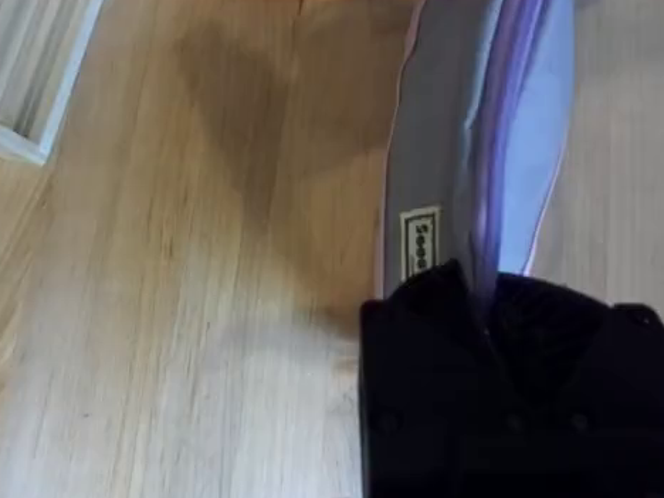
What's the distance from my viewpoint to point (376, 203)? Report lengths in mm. ~290 millimeters
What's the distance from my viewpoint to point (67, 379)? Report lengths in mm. ~293 millimeters
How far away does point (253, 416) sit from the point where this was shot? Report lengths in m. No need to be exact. ~0.28 meters
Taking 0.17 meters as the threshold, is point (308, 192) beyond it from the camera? yes
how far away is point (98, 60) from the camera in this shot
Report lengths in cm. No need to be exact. ~33 centimeters
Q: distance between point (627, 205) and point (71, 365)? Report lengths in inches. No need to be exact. ~12 inches
